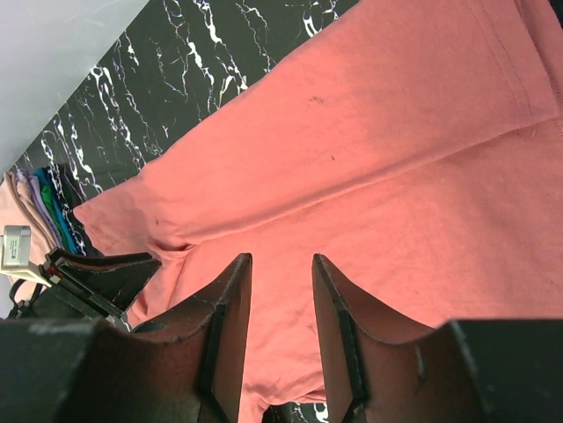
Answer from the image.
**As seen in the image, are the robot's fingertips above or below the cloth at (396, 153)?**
Below.

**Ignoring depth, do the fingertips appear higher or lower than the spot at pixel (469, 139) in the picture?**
Lower.

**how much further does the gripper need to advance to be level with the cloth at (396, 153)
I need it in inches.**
5.3 inches.

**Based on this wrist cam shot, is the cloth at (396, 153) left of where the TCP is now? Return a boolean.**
False

